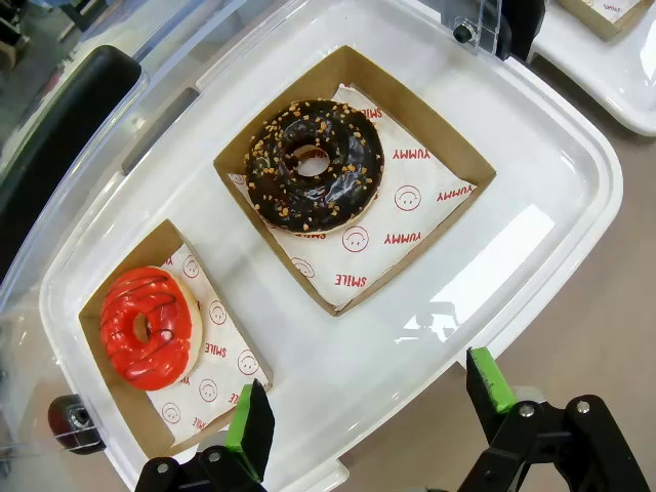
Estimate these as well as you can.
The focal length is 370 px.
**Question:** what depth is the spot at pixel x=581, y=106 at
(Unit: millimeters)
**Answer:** The camera is 251 mm from the spot at pixel x=581, y=106.

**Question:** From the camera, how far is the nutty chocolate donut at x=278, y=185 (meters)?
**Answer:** 0.246 m from the camera.

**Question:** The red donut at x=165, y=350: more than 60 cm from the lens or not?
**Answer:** No

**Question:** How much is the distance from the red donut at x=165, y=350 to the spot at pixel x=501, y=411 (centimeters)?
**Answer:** 22.0 cm or so.

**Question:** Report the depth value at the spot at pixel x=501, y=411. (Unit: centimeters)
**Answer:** About 9.0 cm.

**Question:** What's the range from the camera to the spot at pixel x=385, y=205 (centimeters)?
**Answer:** It's 25.7 cm away.

